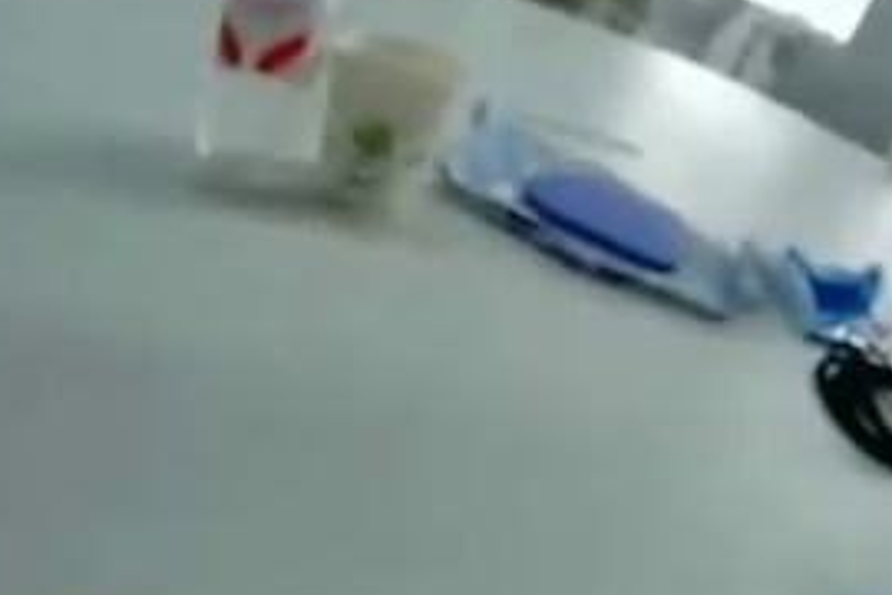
Left or right: which way does the blue disc travel to reach the paper cup in this shot? Left
Is the paper cup less wide than 30 mm? Write 1 for yes and 0 for no. 0
With the blue disc as the reference, is the paper cup down or up on screen? Up
